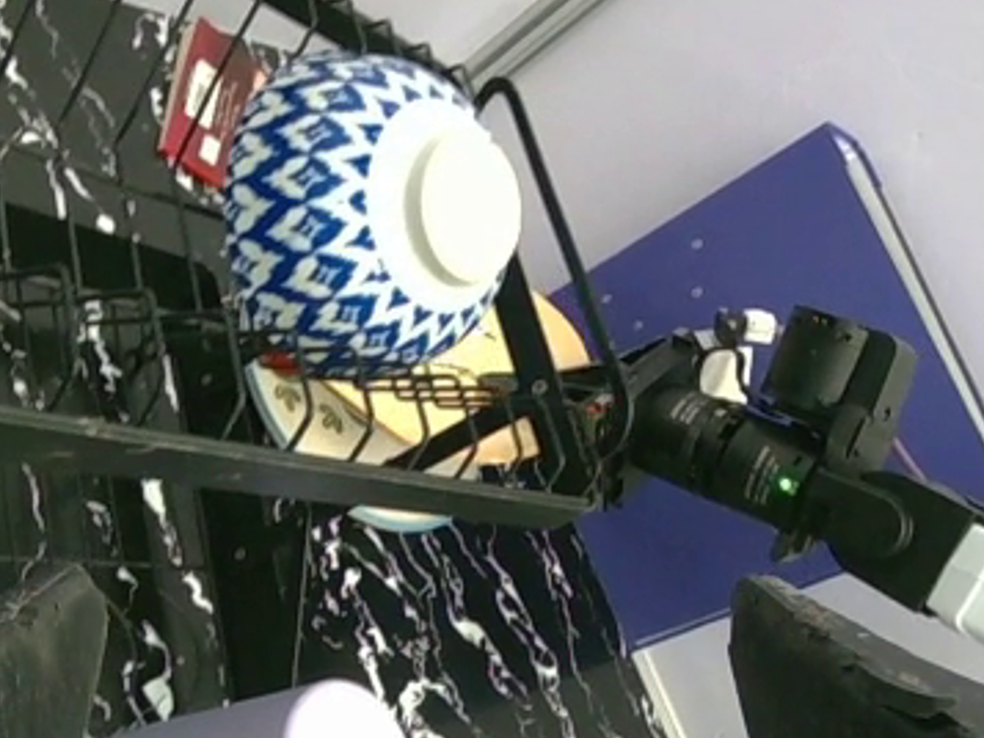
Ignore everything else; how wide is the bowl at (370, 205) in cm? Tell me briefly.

About 9.7 centimetres.

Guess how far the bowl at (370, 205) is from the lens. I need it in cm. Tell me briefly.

I'd estimate 33.3 centimetres.

